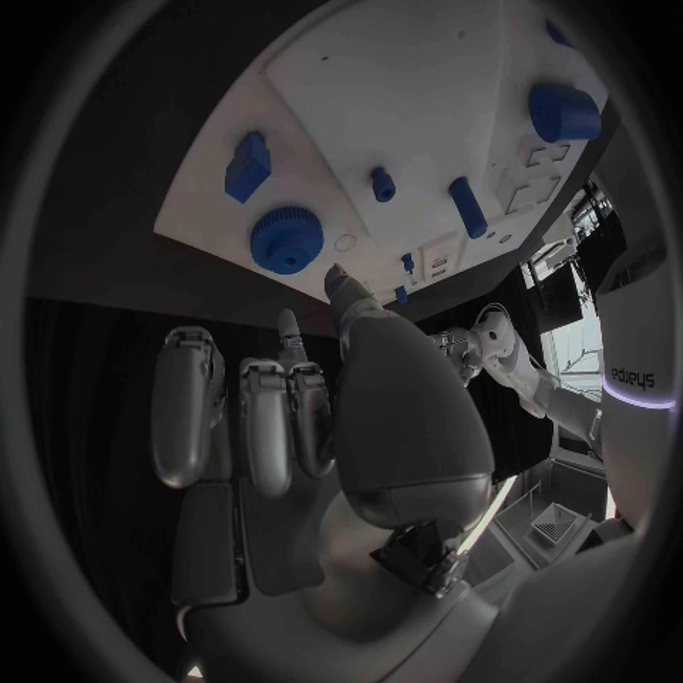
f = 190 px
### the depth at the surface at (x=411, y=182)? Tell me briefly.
Looks like 0.108 m.

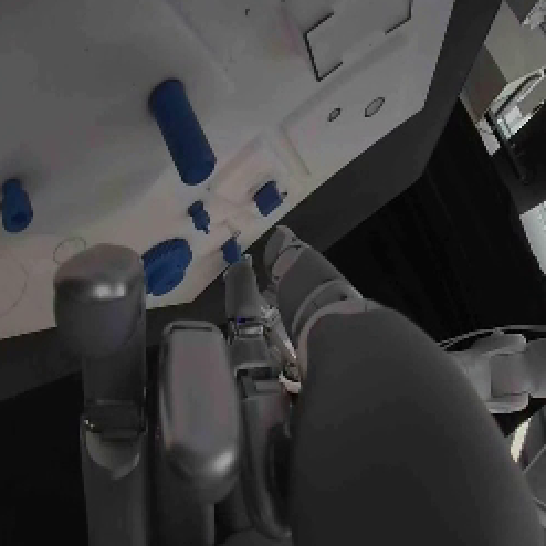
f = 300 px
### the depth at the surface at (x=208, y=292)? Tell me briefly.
Looks like 0.465 m.

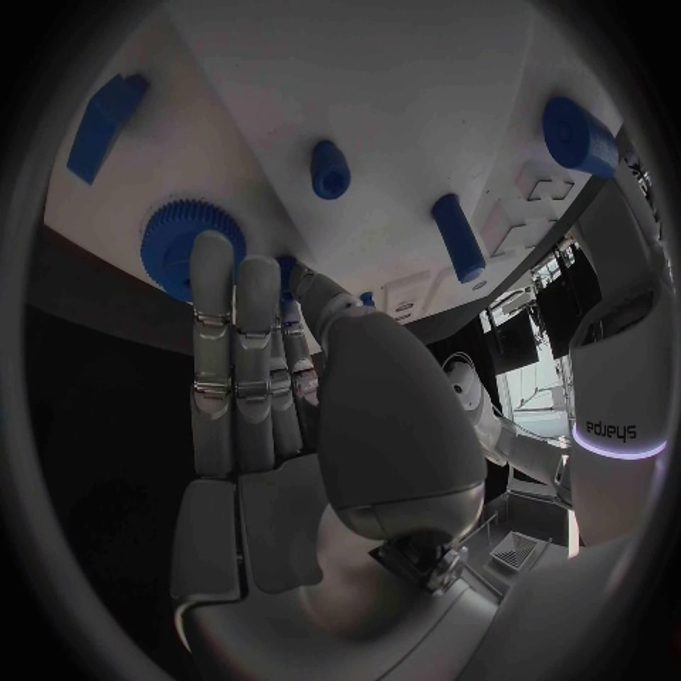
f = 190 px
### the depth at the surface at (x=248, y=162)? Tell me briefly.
Looks like 0.062 m.

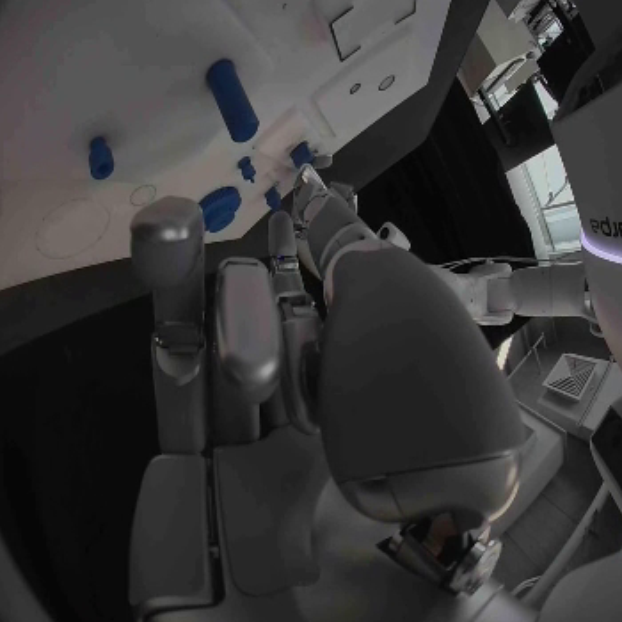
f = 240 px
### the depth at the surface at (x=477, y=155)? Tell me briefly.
Looks like 1.120 m.

